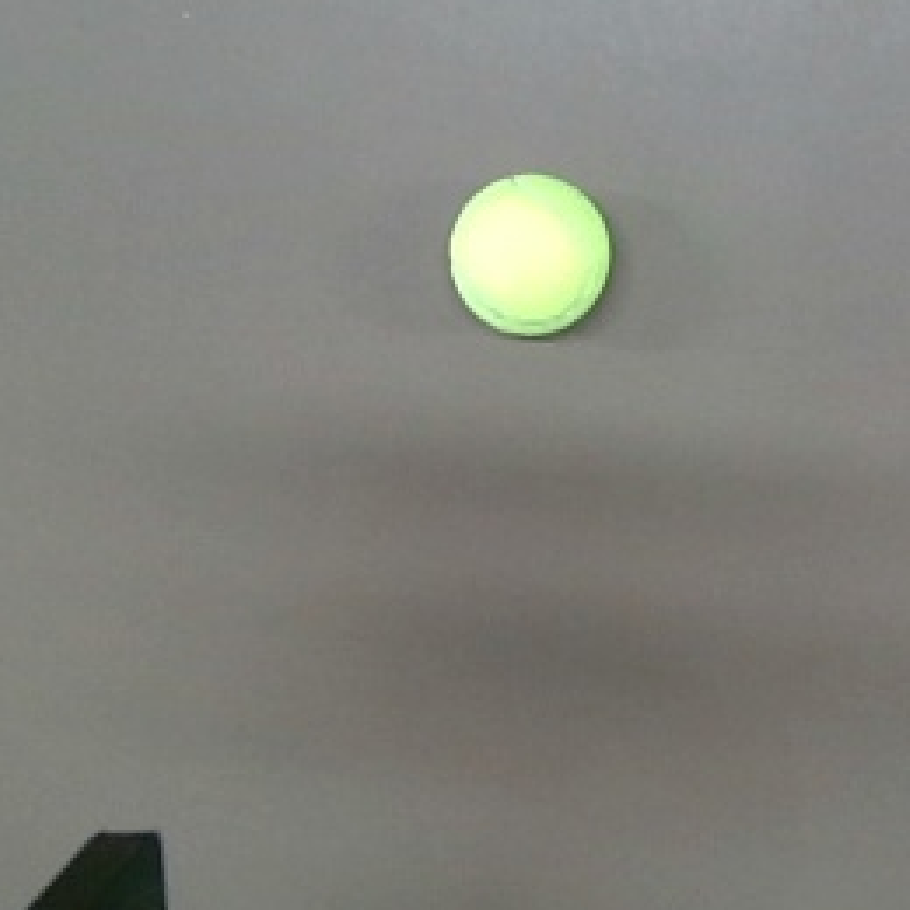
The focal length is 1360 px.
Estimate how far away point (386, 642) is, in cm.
62.2
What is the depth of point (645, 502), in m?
0.609
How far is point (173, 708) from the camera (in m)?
0.630
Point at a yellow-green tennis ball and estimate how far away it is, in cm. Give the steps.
Position in the image: (530, 246)
Opposite edges: (532, 176), (532, 334)
Size in the image = 334 - 176 = 158 px
Real size ≈ 6.5 cm
Depth = focal length × real size / size in the image = 1360 × 6.5 / 158 = 55.9 cm
